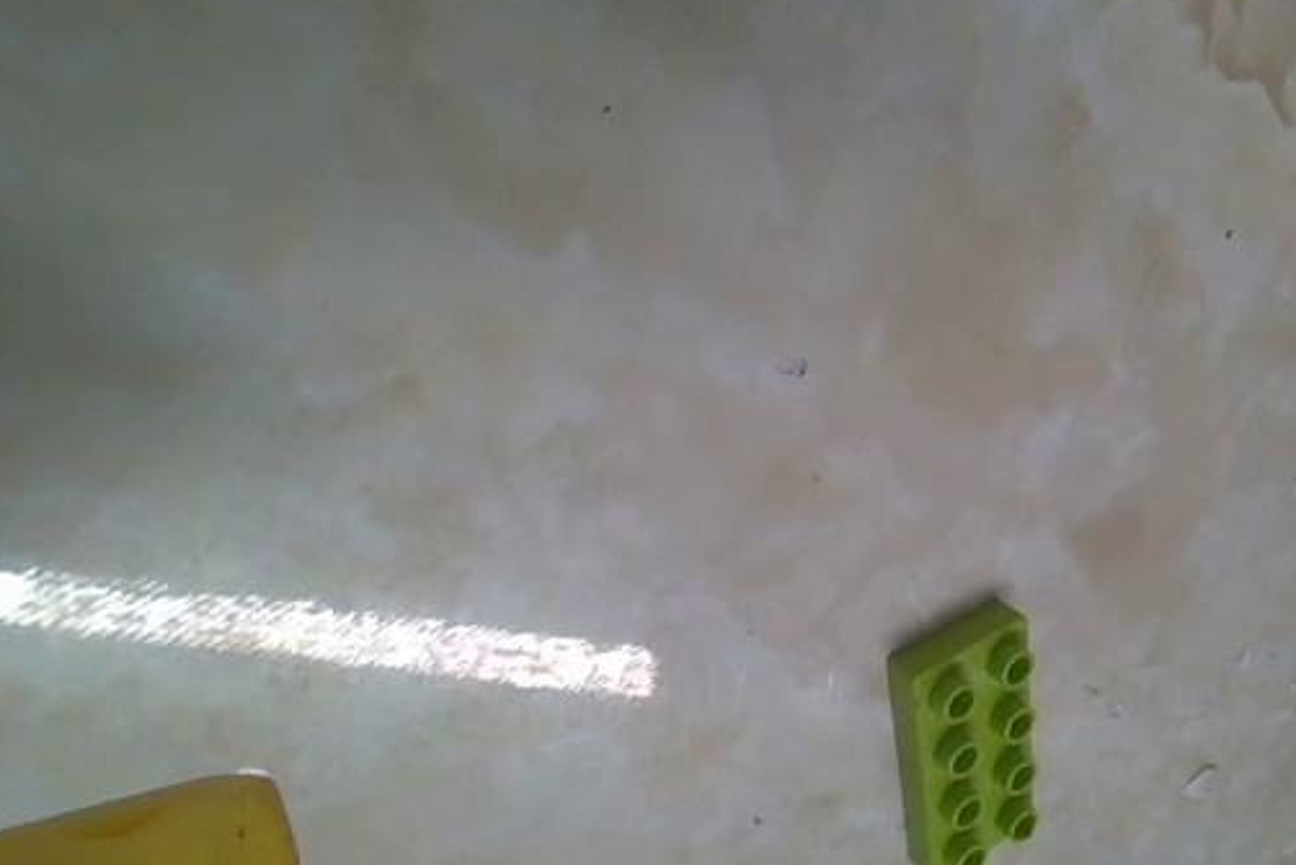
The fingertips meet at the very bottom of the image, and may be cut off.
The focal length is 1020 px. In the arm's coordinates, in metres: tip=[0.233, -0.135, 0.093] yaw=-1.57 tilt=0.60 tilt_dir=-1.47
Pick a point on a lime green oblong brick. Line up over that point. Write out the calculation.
Lime green oblong brick: pixel (969, 737)
Spot straight below the gripper: (500, 521)
Gap right in the picture ≈ 0.090 m
Gap up in the picture ≈ -0.070 m
Picture right, in the arm's axes = (cos(yaw), sin(yaw)) = (cos(-1.57), sin(-1.57)) = (0.001, -1.000)
Picture up, in the arm's axes = (-sin(yaw), cos(yaw)) = (1.000, 0.001)
Move = gap right × picture right + gap up × picture up = 0.090 × (0.001, -1.000) + (-0.070) × (1.000, 0.001) = (-0.070, -0.090) m
New position = tip + move = (0.233, -0.135) + (-0.070, -0.090) = (0.163, -0.225) m
Length of the move = √((-0.070)² + (-0.090)²) = 0.114 m
Lined up already (within 0.02 m)? 0.114 ≥ 0.02, so no
